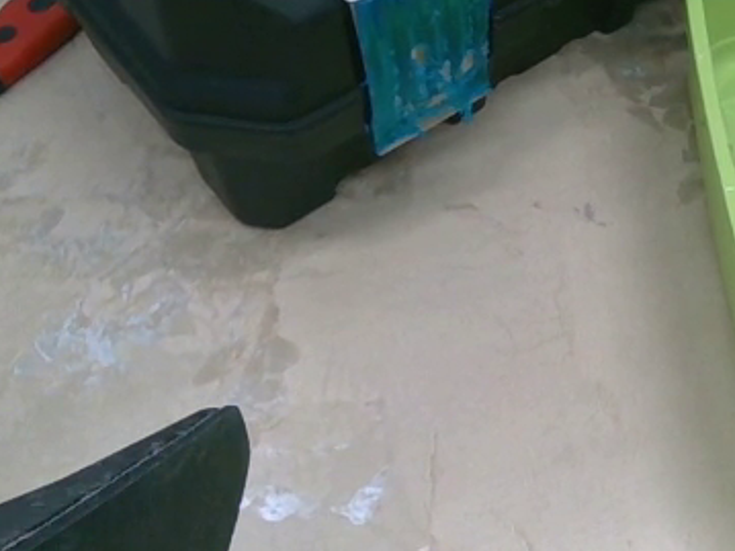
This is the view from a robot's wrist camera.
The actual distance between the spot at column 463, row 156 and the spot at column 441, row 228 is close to 0.05 m.
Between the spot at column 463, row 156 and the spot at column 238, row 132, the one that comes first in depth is the spot at column 238, row 132.
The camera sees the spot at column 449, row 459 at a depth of 0.41 m.
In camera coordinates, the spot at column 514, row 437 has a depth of 0.41 m.
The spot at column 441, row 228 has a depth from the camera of 0.47 m.
